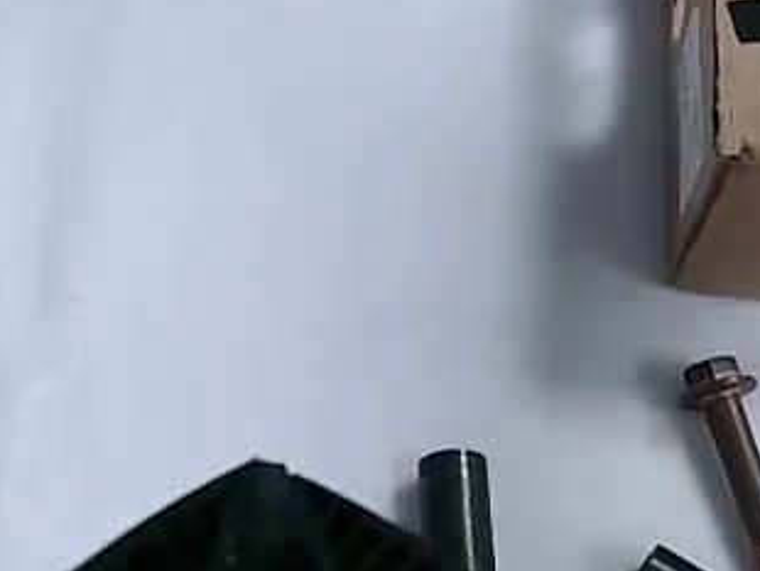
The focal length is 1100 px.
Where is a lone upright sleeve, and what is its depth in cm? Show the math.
Location: (454, 515)
Edge pixels: (419, 522), (490, 518)
Size in pixels = sqrt((490 - 419)^2 + (522 - 518)^2) = 71 px
Physical size: about 1.8 cm
Distance = focal length * physical size / size in pixels = 1100 * 1.8 / 71 = 27.9 cm
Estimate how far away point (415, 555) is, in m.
0.120
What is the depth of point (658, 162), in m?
0.345
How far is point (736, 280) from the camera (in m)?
0.312
